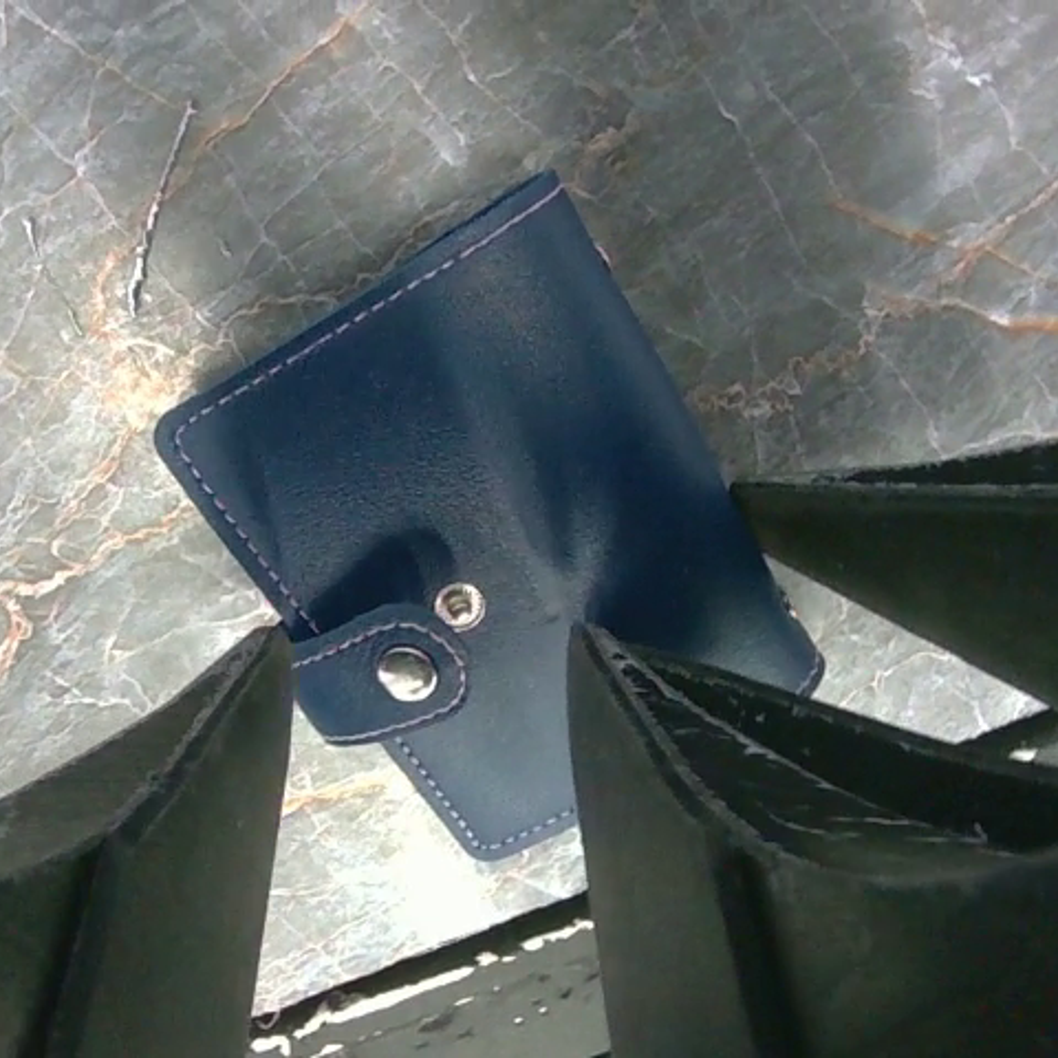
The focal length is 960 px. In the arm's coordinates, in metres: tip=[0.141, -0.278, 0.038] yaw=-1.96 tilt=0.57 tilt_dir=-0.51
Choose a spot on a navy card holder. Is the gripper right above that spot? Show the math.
Navy card holder: pixel (446, 468)
Where the gripper would land: (425, 647)
Error right in the image ≈ 0.004 m
Error up in the image ≈ 0.027 m
Image right, in the arm's axes = (cos(yaw), sin(yaw)) = (cos(-1.96), sin(-1.96)) = (-0.379, -0.925)
Image up, in the arm's axes = (-sin(yaw), cos(yaw)) = (0.925, -0.379)
Move = error right × image right + error up × image up = 0.004 × (-0.379, -0.925) + 0.027 × (0.925, -0.379) = (0.023, -0.014) m
Goal = tip + move = (0.141, -0.278) + (0.023, -0.014) = (0.164, -0.292) m
Distance to move = √(0.023² + (-0.014)²) = 0.027 m
Lined up (within 0.02 m)? 0.027 ≥ 0.02, so no
